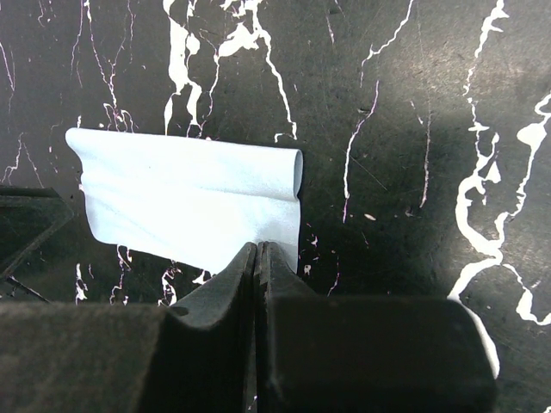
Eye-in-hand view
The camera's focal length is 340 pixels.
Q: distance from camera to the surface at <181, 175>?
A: Its depth is about 16.3 centimetres.
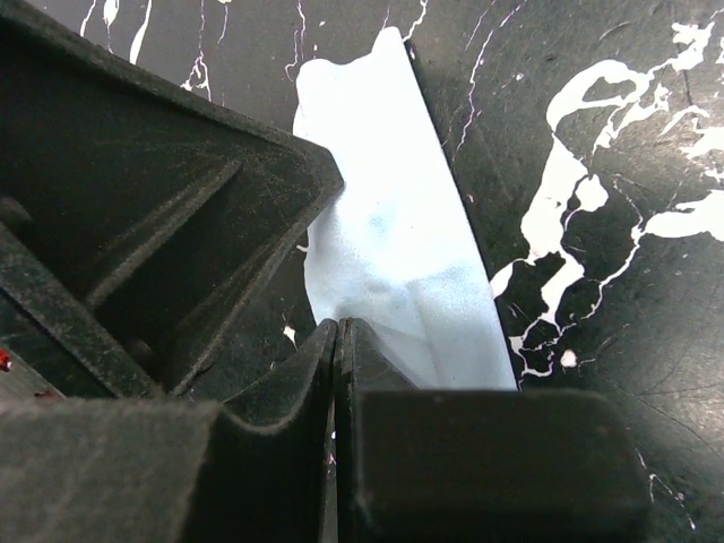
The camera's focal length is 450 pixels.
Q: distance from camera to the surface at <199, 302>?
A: Its depth is about 9.4 centimetres.
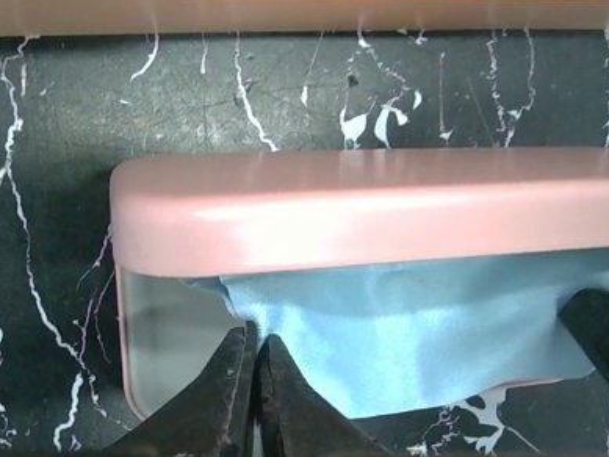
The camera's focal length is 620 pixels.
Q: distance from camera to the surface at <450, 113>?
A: Its depth is about 21.6 centimetres.
